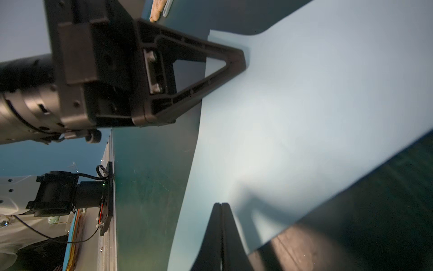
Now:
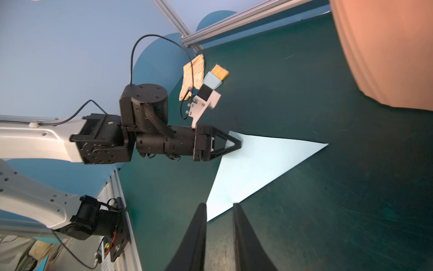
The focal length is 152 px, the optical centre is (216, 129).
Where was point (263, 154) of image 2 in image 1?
[280, 84]
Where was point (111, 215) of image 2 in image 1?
[93, 187]
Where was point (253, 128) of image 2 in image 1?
[255, 17]
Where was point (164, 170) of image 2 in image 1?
[136, 129]
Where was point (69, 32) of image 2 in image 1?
out of view
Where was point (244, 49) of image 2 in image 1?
out of view
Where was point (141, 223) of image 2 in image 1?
[120, 198]
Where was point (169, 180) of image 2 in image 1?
[140, 145]
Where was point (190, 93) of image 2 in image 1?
[161, 1]
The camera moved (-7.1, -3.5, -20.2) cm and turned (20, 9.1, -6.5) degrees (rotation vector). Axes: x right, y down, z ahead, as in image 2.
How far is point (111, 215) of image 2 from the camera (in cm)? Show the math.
Same point in image 1: (93, 187)
Lens distortion: small, but non-square pixels can throw off triangulation
Estimated depth: about 48.6 cm
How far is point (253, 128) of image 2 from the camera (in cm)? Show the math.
Same point in image 1: (255, 17)
Lens distortion: small, but non-square pixels can throw off triangulation
Estimated depth: about 36.0 cm
